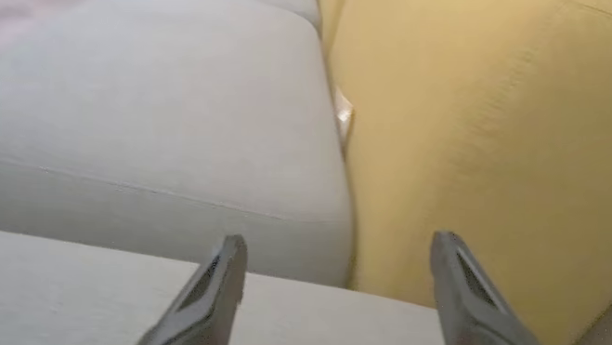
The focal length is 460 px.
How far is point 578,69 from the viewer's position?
0.398m

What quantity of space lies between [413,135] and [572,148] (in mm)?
172

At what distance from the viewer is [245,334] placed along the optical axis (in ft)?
1.097

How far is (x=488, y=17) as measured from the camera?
1.519 ft

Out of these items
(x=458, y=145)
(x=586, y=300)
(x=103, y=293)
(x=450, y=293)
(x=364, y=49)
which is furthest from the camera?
(x=364, y=49)

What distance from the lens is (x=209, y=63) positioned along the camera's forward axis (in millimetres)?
813

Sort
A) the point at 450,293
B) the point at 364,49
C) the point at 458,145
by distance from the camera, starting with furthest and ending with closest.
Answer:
the point at 364,49
the point at 458,145
the point at 450,293

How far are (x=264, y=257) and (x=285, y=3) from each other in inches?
46.50

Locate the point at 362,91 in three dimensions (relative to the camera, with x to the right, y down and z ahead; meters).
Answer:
(0.104, -0.147, 0.846)

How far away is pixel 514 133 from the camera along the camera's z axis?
1.386 feet

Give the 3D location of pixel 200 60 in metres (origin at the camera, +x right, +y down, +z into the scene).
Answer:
(-0.179, -0.188, 0.806)

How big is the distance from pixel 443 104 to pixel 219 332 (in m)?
0.442

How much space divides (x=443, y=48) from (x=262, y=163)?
0.855 ft

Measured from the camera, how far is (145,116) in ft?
1.977

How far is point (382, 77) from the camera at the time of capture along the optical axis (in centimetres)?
74.1

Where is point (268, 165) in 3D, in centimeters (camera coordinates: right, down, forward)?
(-4.8, -0.8, 60.2)

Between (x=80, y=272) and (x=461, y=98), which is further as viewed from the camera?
(x=461, y=98)

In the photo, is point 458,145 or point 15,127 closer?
point 458,145

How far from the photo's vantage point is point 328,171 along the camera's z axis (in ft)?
2.156

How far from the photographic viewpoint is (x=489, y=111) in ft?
1.409

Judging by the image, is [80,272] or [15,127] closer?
[80,272]

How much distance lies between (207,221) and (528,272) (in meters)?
0.368

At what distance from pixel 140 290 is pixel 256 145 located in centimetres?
31.7
